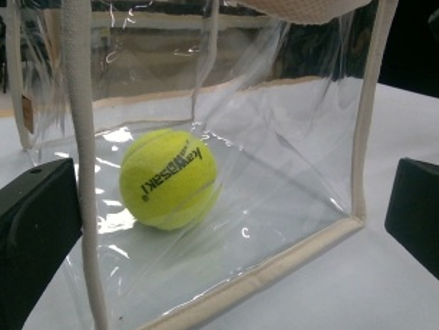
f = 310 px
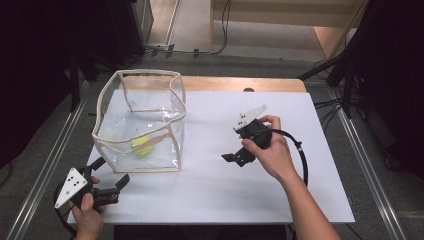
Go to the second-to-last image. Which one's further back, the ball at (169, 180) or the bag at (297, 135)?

The bag.

